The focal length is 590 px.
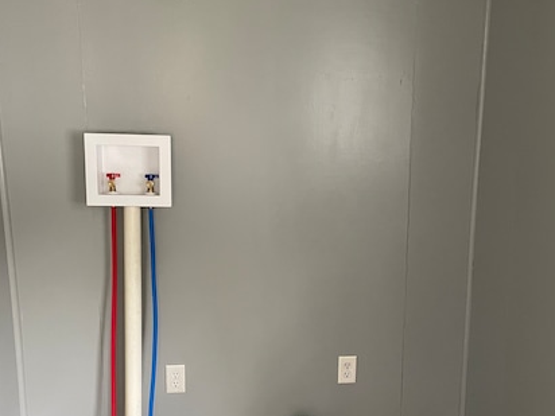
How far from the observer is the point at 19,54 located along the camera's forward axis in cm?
210

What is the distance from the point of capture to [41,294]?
2.22 meters

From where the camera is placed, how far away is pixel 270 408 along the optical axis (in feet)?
7.78

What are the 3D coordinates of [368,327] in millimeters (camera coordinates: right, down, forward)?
(367, 484, 2360)

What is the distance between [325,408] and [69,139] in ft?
4.69

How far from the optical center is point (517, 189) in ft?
6.49

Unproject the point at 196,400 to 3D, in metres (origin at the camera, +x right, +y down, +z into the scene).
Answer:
(-0.32, 0.76, 2.33)

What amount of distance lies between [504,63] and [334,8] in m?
0.64

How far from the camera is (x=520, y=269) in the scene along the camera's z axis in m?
1.94

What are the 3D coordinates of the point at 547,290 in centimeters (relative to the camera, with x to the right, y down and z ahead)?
(83, 25, 177)

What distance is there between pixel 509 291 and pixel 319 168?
820mm

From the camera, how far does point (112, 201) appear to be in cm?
205

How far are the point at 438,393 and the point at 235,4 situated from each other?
1732 mm

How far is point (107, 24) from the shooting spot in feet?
6.95

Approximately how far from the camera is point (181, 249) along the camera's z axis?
88.3 inches

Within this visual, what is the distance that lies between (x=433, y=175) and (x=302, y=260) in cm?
61

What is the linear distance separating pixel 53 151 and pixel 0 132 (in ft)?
0.58

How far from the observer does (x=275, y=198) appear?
2.25 meters
